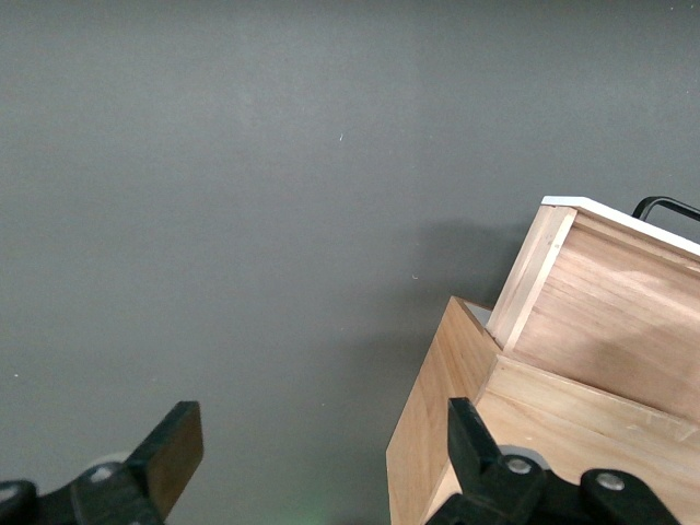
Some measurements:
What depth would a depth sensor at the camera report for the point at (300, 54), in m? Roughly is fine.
roughly 0.52 metres
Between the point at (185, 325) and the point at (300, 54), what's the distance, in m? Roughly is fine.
roughly 0.39 metres
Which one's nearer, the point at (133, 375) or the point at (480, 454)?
the point at (480, 454)
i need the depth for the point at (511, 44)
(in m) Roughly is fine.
roughly 0.51 metres
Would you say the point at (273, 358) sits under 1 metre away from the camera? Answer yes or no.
yes
